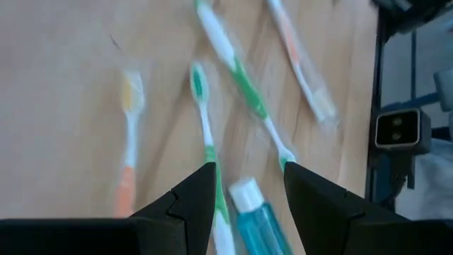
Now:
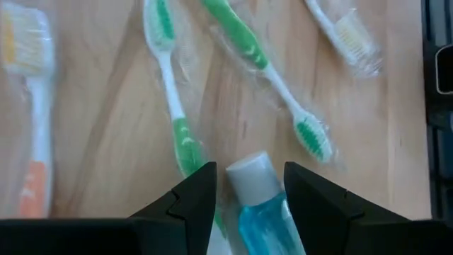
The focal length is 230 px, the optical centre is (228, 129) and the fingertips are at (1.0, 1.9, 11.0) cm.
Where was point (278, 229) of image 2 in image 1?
[261, 229]
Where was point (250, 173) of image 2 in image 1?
[245, 190]
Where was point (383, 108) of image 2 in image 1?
[339, 152]
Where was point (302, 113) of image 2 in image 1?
[285, 151]
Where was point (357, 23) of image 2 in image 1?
[327, 93]
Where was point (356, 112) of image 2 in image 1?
[320, 154]
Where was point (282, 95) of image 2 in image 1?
[273, 137]
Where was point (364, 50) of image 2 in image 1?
[329, 112]
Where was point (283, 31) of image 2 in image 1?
[278, 94]
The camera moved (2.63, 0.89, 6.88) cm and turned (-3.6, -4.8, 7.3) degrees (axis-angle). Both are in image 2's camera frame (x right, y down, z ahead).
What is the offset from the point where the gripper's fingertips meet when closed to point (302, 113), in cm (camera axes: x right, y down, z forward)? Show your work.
In image 1: (285, 151)
Lens distortion: small
Corrected for the turn = (285, 151) rotated by (3.6, 4.8, -7.3) degrees = (307, 128)
Disparity in y = 128 - 113 = 15 px
Pixels from centre = 128 - 129 = -1 px
Depth = (focal length · move down - pixels from centre · move ahead) / disparity = (230 · 0.89 - (-1) · 6.88) / 15 = (204.7 - (-6.88)) / 15 = 211.58 / 15 = 14.1 cm
Right of the camera = (x - centre x) · depth / focal length = (302 - 228) · 14.1 / 230 = 4.5 cm
Down from the camera = (y - centre y) · depth / focal length = (113 - 129) · 14.1 / 230 = -1.0 cm
From the fingertips = (right, down, depth) - fingertips = (4.5, -1.0, 14.1) - (1.0, 1.9, 11.0) = (3.5, -2.9, 3.1) cm
Between the fingers? no
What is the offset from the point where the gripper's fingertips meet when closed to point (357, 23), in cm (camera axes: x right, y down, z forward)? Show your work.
In image 1: (327, 93)
Lens distortion: small
Corrected for the turn = (327, 93) rotated by (3.6, 4.8, -7.3) degrees = (346, 62)
Disparity in y = 62 - 23 = 39 px
Pixels from centre = 62 - 129 = -67 px
Depth = (focal length · move down - pixels from centre · move ahead) / disparity = (230 · 0.89 - (-67) · 6.88) / 39 = (204.7 - (-460.96)) / 39 = 665.66 / 39 = 17.1 cm
Right of the camera ≈ 9.8 cm
Down from the camera ≈ -8.0 cm
From the fingertips = (right, down, depth) - fingertips = (9.8, -8.0, 17.1) - (1.0, 1.9, 11.0) = (8.8, -9.9, 6.1) cm
Between the fingers? no
